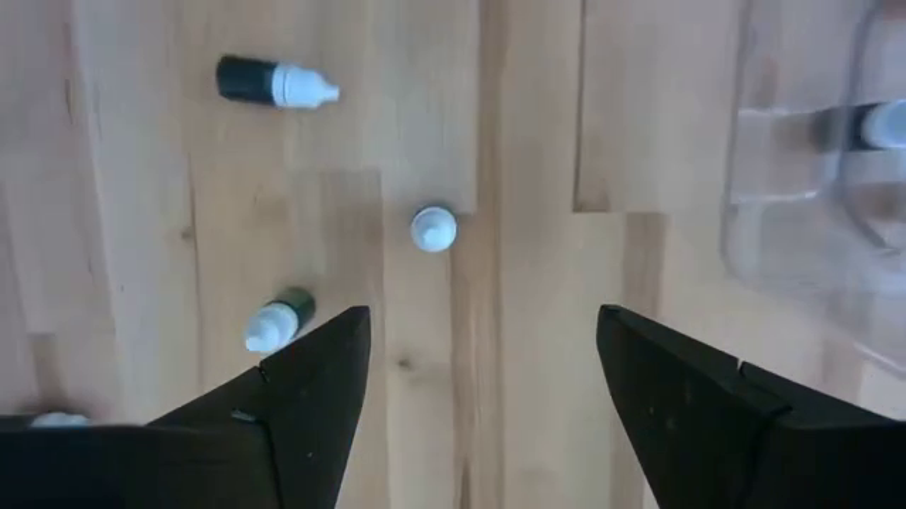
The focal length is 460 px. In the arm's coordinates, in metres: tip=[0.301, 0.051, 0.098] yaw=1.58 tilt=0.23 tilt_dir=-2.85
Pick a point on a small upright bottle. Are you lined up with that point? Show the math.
Small upright bottle: pixel (433, 228)
Where the gripper would land: (488, 258)
Offset right in the image ≈ -0.022 m
Offset up in the image ≈ 0.018 m
Image right, in the arm's axes = (cos(yaw), sin(yaw)) = (cos(1.58), sin(1.58)) = (-0.009, 1.000)
Image up, in the arm's axes = (-sin(yaw), cos(yaw)) = (-1.000, -0.009)
Move = offset right · image right + offset up · image up = -0.022 · (-0.009, 1.000) + 0.018 · (-1.000, -0.009) = (-0.018, -0.022) m
Target = tip + move = (0.301, 0.051) + (-0.018, -0.022) = (0.283, 0.029) m
Length of the move = √((-0.018)² + (-0.022)²) = 0.028 m
Lined up (within 0.02 m)? 0.028 ≥ 0.02, so no
